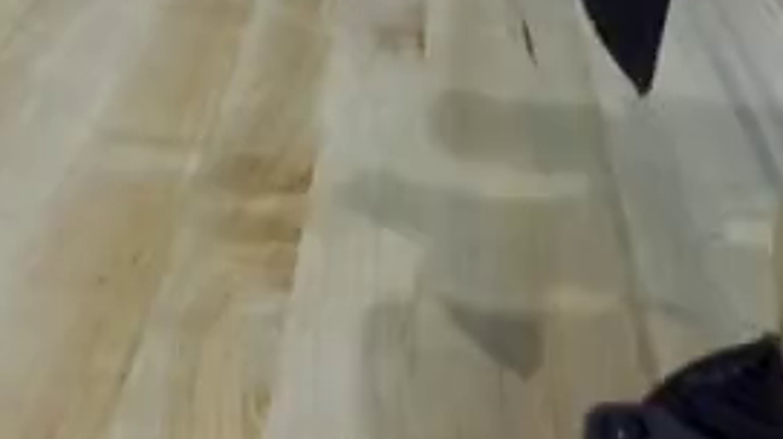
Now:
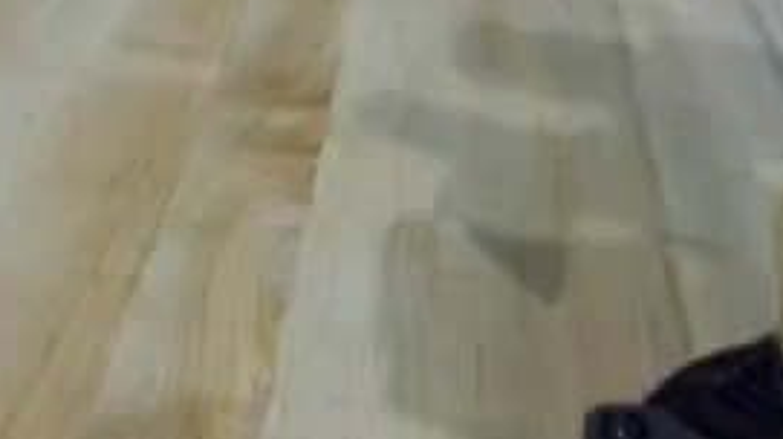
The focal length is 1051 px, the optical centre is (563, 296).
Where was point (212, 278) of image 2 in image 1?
[197, 372]
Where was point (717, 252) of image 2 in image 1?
[690, 317]
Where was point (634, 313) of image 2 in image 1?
[609, 384]
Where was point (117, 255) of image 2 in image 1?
[105, 354]
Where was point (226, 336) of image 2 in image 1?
[212, 431]
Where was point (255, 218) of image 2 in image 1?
[238, 308]
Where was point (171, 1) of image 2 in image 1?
[153, 90]
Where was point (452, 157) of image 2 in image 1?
[429, 235]
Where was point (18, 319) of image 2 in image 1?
[11, 424]
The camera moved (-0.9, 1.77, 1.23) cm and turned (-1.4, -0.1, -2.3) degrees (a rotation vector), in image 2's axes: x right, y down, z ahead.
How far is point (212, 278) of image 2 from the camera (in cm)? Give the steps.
Same point in image 1: (197, 372)
Lens distortion: small
Without the rotation = (197, 372) rotated by (1.4, 0.1, 2.3) degrees = (197, 332)
Shift in y = 332 − 278 = 54 px
Pixels from centre = 332 − 296 = 36 px
Depth = (focal length × move down − pixels from centre × move ahead) / shift = (1051 × 1.77 − 36 × 1.23) / 54 = (1860.27 − 44.28) / 54 = 1815.99 / 54 = 33.6 cm
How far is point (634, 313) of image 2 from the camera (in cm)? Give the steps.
Same point in image 1: (609, 384)
Lens distortion: small
Without the rotation = (609, 384) rotated by (1.4, 0.1, 2.3) degrees = (608, 360)
Shift in y = 360 − 313 = 47 px
Pixels from centre = 360 − 296 = 64 px
Depth = (focal length × move down − pixels from centre × move ahead) / shift = (1051 × 1.77 − 64 × 1.23) / 47 = (1860.27 − 78.72) / 47 = 1781.55 / 47 = 37.9 cm
